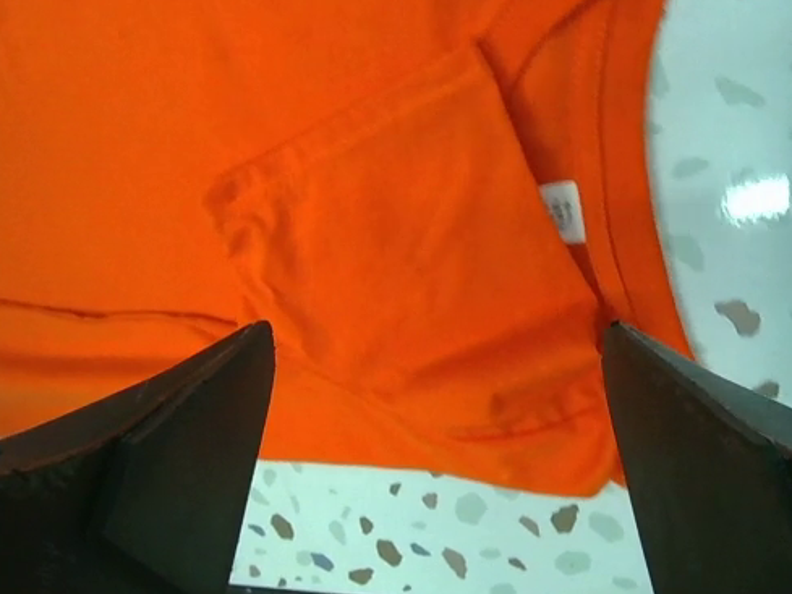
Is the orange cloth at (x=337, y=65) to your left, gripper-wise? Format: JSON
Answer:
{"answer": true}
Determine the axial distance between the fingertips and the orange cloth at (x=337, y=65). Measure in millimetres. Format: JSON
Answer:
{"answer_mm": 156}
